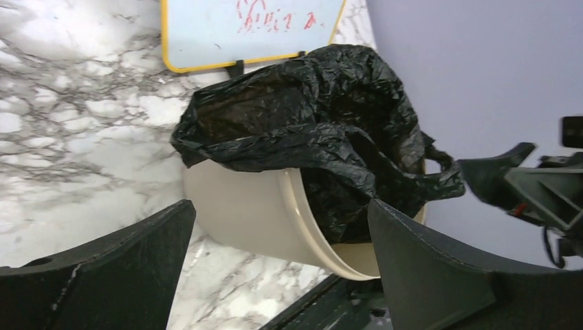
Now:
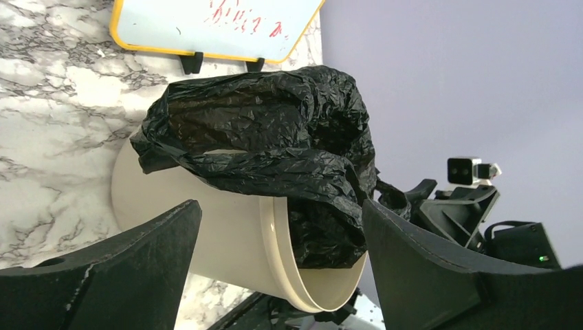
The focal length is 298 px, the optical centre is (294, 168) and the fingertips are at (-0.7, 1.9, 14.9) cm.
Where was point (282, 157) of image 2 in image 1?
[284, 135]
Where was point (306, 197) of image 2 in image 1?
[302, 166]
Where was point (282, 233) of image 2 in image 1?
[302, 203]
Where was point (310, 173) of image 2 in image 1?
[306, 144]
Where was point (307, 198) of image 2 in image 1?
[304, 166]
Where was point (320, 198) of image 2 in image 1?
[314, 164]
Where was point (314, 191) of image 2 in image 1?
[309, 159]
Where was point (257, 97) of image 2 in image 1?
[268, 88]
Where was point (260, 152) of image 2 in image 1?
[264, 134]
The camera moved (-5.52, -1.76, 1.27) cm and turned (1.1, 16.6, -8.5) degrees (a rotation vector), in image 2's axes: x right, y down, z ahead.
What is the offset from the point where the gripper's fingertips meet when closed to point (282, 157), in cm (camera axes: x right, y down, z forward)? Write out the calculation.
Match in image 1: (284, 135)
Lens distortion: small
Corrected for the turn = (284, 135) rotated by (-1.1, -16.6, 8.5) degrees = (200, 131)
Shift in x = 200 - 282 = -82 px
Pixels from centre = 200 - 294 = -94 px
Depth = (focal length * move right - pixels from centre * move ahead) / shift = (298 * (-5.52) - (-94) * 1.27) / (-82) = (-1644.96 - (-119.38)) / (-82) = -1525.58 / (-82) = 18.6 cm
Right of the camera = (x - centre x) * depth / focal length = (282 - 294) * 18.6 / 298 = -0.7 cm
Down from the camera = (y - centre y) * depth / focal length = (157 - 168) * 18.6 / 298 = -0.7 cm
From the fingertips = (right, down, depth) - fingertips = (-0.7, -0.7, 18.6) - (-0.7, 1.9, 14.9) = (0.0, -2.6, 3.7) cm
Between the fingers? no
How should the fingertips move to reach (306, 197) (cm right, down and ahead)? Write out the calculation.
Match in image 1: (302, 166)
Lens distortion: small
Corrected for the turn = (302, 166) rotated by (-1.1, -16.6, 8.5) degrees = (214, 166)
Shift in x = 214 - 306 = -92 px
Pixels from centre = 214 - 294 = -80 px
Depth = (focal length * move right - pixels from centre * move ahead) / shift = (298 * (-5.52) - (-80) * 1.27) / (-92) = (-1644.96 - (-101.6)) / (-92) = -1543.36 / (-92) = 16.8 cm
Right of the camera = (x - centre x) * depth / focal length = (306 - 294) * 16.8 / 298 = 0.7 cm
Down from the camera = (y - centre y) * depth / focal length = (197 - 168) * 16.8 / 298 = 1.6 cm
From the fingertips = (right, down, depth) - fingertips = (0.7, 1.6, 16.8) - (-0.7, 1.9, 14.9) = (1.4, -0.3, 1.9) cm
Between the fingers? maybe
